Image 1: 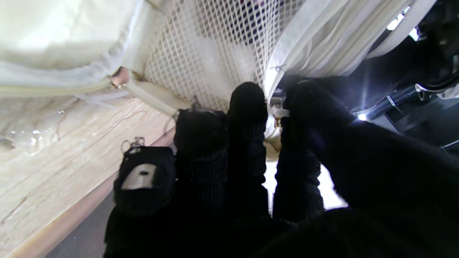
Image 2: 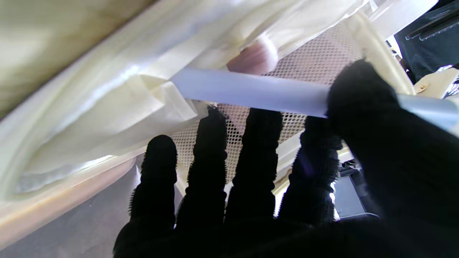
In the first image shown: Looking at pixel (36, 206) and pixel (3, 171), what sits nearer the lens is pixel (3, 171).
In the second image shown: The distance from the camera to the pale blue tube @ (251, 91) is 9 cm.
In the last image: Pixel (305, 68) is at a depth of 17 cm.
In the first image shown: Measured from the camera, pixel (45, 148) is 17 cm away.
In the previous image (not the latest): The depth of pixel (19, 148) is 15 cm.
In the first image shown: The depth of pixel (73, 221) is 34 cm.
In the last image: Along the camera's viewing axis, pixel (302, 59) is 17 cm out.
